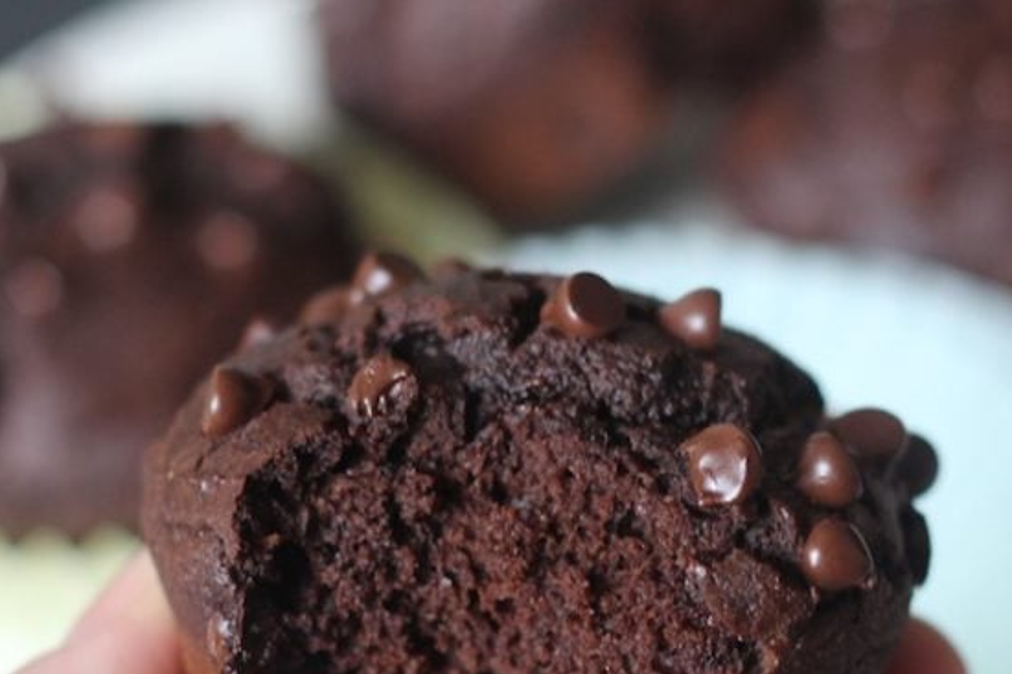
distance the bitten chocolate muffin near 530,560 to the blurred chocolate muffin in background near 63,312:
13.2 cm.
